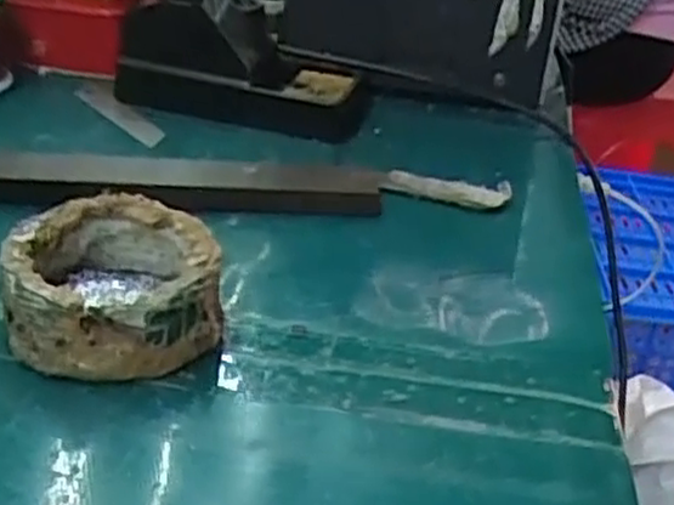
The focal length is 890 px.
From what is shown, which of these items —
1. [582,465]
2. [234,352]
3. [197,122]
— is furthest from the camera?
[197,122]

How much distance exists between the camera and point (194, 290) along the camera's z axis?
0.348 m

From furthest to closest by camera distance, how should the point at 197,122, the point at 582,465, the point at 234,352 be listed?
the point at 197,122
the point at 234,352
the point at 582,465

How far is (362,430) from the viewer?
338mm

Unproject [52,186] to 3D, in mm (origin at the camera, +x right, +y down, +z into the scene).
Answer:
(-143, -33, 453)

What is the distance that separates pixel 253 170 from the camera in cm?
47.2

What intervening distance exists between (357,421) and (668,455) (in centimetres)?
66.1

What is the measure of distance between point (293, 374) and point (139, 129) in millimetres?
237

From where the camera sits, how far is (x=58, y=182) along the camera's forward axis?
1.486 ft

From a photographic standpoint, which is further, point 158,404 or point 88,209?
point 88,209

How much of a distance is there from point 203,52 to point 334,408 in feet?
0.929

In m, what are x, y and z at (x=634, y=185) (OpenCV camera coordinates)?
(0.417, -0.094, 1.235)

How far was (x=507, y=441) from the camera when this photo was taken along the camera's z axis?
33.8 cm

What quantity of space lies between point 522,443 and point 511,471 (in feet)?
0.051

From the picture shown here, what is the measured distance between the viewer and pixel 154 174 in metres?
0.465

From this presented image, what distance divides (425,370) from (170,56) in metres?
0.292

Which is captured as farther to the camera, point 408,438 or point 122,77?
point 122,77

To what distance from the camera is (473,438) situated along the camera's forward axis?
33.7cm

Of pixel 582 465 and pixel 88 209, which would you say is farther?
pixel 88 209

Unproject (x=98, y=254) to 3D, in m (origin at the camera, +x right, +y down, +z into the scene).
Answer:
(-0.107, 0.001, 0.405)

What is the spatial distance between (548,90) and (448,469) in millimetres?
415

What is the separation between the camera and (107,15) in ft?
1.813

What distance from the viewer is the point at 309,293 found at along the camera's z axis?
41.4 cm
